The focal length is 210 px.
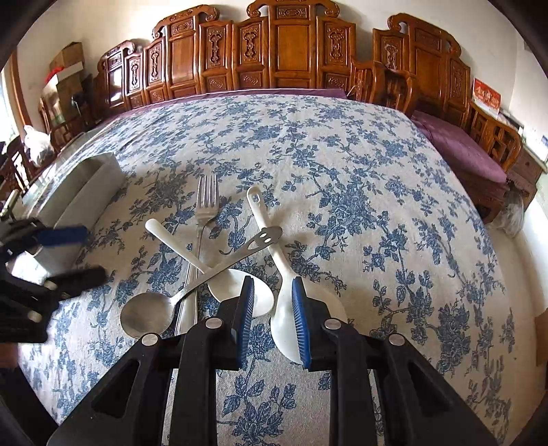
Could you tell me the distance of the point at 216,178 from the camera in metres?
0.261

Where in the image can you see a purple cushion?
(459, 147)

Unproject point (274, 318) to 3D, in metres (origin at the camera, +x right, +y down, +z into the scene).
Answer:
(0.001, 0.060, 0.138)

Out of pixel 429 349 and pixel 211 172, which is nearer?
pixel 429 349

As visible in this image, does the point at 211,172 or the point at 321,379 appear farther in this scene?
the point at 211,172

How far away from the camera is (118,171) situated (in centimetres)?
26.0

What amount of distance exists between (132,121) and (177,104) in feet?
0.555

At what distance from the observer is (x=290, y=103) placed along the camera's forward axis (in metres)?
0.455

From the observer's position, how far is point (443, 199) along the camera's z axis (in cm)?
22.6

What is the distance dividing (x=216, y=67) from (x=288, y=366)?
1413 mm

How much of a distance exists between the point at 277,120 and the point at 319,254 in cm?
31.6

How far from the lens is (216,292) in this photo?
0.160m

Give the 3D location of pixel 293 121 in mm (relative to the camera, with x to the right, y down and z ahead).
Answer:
(40, -215, 374)

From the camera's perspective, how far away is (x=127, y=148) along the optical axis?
1.225 ft

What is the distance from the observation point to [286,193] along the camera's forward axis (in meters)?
0.236

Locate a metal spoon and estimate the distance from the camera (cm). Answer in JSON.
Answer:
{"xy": [147, 315], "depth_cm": 14.7}

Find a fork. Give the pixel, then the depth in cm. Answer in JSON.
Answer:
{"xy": [206, 202], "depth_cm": 23.1}

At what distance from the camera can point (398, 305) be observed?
14.6 centimetres

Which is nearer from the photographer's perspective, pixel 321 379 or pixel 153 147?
pixel 321 379

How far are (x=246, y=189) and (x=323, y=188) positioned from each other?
0.297 ft
